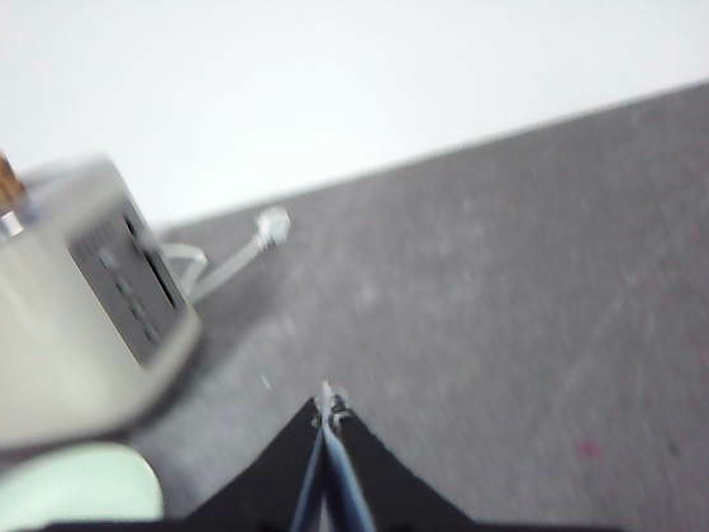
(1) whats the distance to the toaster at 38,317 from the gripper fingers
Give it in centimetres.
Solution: Around 31.3 cm to the toaster at 38,317.
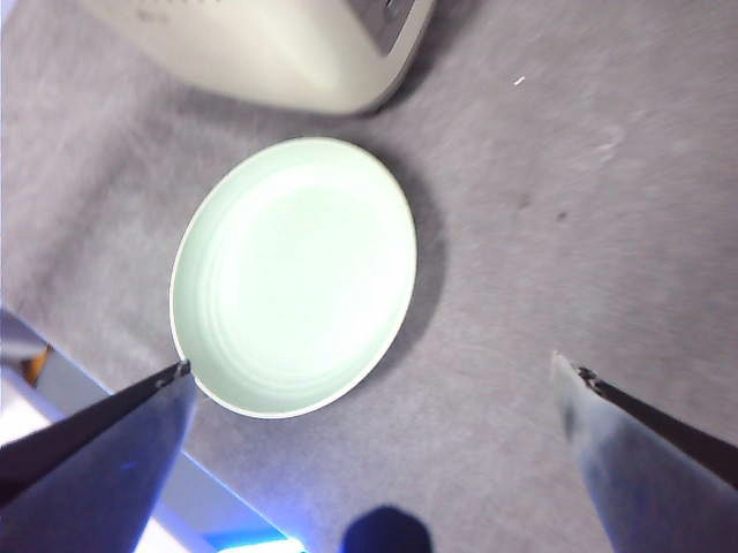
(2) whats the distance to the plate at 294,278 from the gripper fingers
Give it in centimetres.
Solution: Around 25.3 cm to the plate at 294,278.
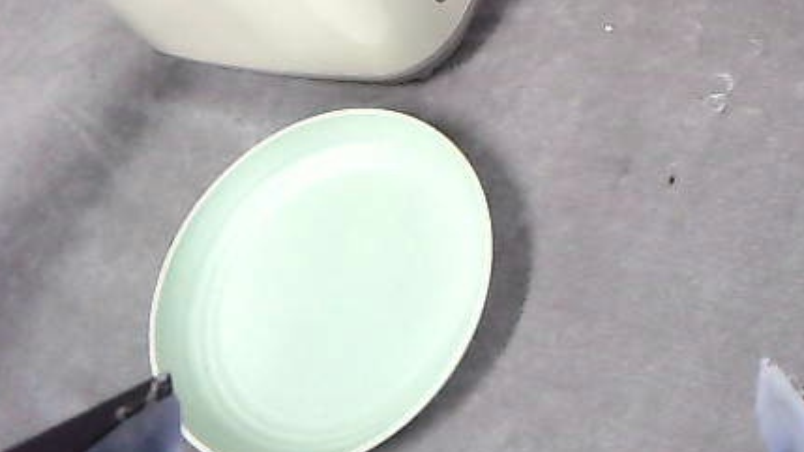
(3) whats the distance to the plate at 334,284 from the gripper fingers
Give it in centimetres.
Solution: Around 32.5 cm to the plate at 334,284.
